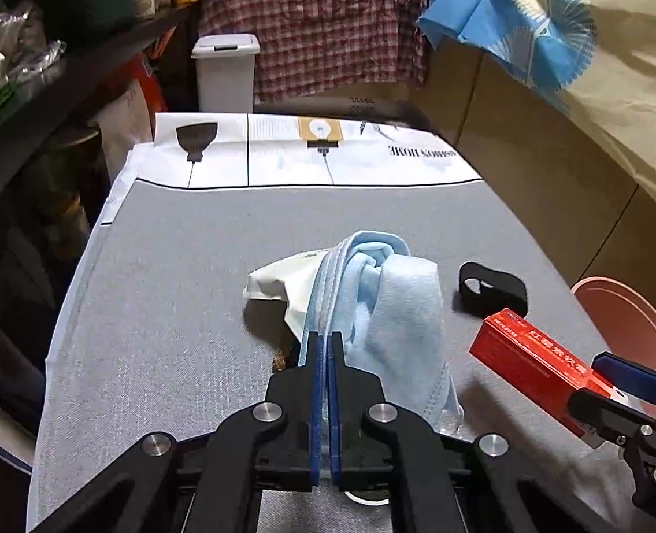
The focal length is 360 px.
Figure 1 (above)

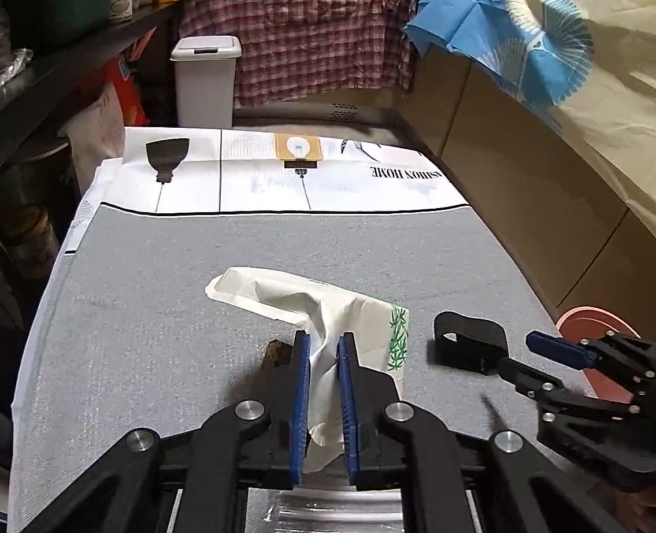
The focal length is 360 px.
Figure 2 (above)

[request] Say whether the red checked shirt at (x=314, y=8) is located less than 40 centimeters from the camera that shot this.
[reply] Nope.
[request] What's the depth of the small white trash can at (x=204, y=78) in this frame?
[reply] Along the camera's viewing axis, the small white trash can at (x=204, y=78) is 83.0 centimeters out.
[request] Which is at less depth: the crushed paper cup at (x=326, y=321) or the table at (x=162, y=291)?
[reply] Between the table at (x=162, y=291) and the crushed paper cup at (x=326, y=321), the nearer to the camera turns out to be the crushed paper cup.
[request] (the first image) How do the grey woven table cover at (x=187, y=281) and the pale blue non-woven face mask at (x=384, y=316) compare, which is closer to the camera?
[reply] In the comparison between the grey woven table cover at (x=187, y=281) and the pale blue non-woven face mask at (x=384, y=316), the closer to the camera is the pale blue non-woven face mask.
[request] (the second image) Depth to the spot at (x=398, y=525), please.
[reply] Seen from the camera, the spot at (x=398, y=525) lies at a depth of 17.4 centimeters.
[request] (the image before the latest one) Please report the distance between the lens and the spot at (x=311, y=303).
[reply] Relative to the camera, the spot at (x=311, y=303) sits at a depth of 13.3 centimeters.
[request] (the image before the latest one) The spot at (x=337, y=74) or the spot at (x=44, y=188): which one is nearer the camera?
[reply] Weighing the spot at (x=337, y=74) against the spot at (x=44, y=188) for camera distance, the nearer is the spot at (x=44, y=188).
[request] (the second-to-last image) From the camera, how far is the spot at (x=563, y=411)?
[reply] The depth of the spot at (x=563, y=411) is 15.2 centimeters.
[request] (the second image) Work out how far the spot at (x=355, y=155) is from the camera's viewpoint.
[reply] Measured from the camera, the spot at (x=355, y=155) is 44.7 centimeters away.
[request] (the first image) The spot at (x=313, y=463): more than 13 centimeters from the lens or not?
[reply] Nope.
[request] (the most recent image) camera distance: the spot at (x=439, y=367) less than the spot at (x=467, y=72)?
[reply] Yep.
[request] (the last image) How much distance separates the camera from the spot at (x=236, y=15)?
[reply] The spot at (x=236, y=15) sits 88.6 centimeters from the camera.
